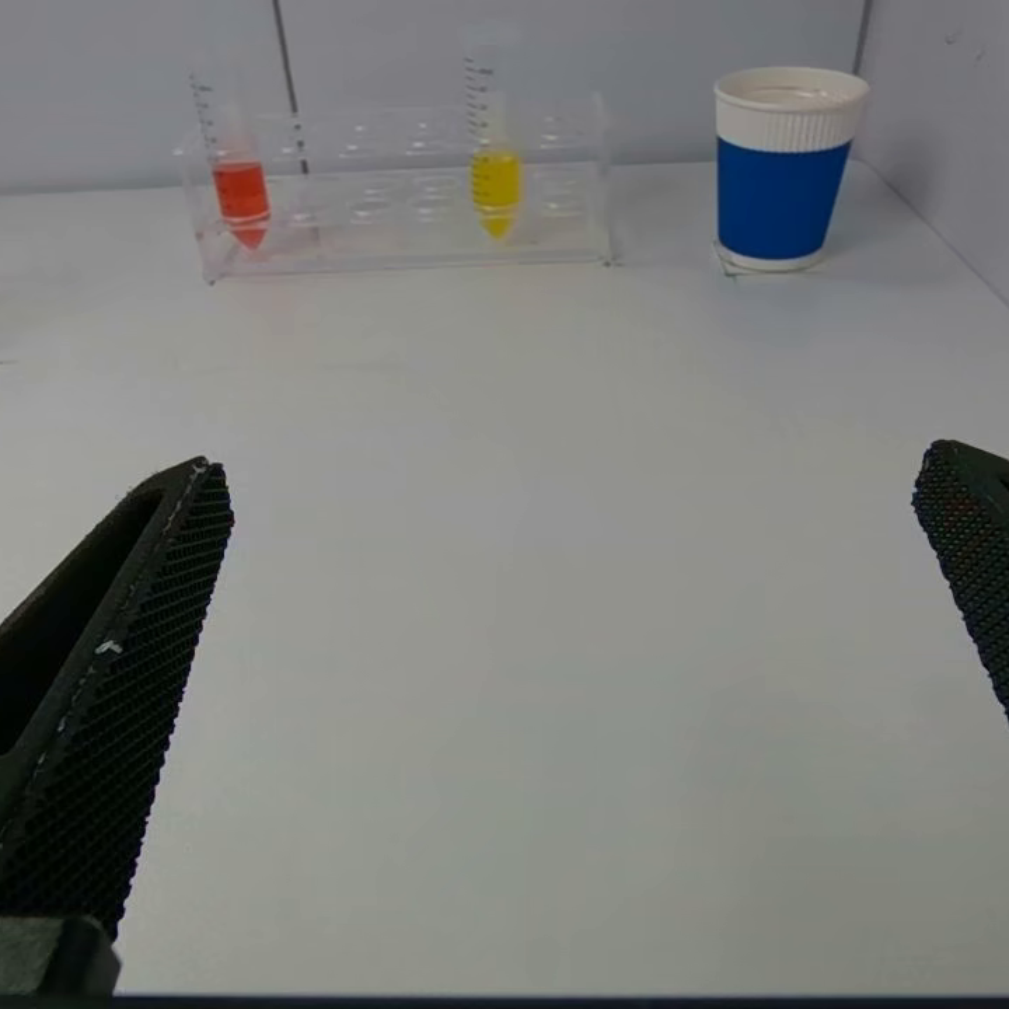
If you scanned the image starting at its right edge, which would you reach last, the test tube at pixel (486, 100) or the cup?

The test tube

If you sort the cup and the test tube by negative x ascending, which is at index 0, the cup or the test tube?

The cup

